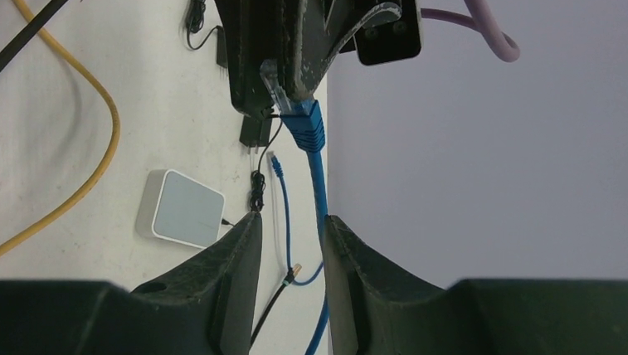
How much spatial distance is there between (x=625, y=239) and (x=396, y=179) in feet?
1.31

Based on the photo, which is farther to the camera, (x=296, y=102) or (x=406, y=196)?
(x=406, y=196)

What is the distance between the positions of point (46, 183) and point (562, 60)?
81.3 centimetres

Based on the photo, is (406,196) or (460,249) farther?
(406,196)

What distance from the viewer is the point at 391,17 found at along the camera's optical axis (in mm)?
185

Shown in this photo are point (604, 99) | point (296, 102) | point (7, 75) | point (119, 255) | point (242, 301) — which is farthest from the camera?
point (604, 99)

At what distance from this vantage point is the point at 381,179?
0.81 meters

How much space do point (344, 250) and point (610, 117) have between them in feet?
2.48

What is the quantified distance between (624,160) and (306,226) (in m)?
0.57

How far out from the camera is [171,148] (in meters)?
0.39

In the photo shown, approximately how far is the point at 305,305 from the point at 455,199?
0.37 metres

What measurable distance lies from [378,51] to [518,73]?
598 mm

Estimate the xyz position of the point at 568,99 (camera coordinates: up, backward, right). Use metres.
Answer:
(0.143, -0.670, 0.465)

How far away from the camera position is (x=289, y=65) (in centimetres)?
10.3

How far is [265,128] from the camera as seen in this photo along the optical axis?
50.6 cm

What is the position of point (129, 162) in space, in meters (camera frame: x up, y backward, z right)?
(0.014, -0.337, -0.178)

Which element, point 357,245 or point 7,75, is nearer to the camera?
point 357,245

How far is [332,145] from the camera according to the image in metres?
0.87

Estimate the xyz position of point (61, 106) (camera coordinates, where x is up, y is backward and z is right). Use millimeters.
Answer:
(57, -278, -203)

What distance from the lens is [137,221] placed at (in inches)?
13.55

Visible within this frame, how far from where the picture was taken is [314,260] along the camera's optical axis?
0.75 meters

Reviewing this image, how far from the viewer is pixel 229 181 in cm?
48.4

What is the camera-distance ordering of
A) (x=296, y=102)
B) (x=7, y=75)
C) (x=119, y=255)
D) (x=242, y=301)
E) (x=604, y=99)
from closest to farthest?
1. (x=242, y=301)
2. (x=296, y=102)
3. (x=7, y=75)
4. (x=119, y=255)
5. (x=604, y=99)
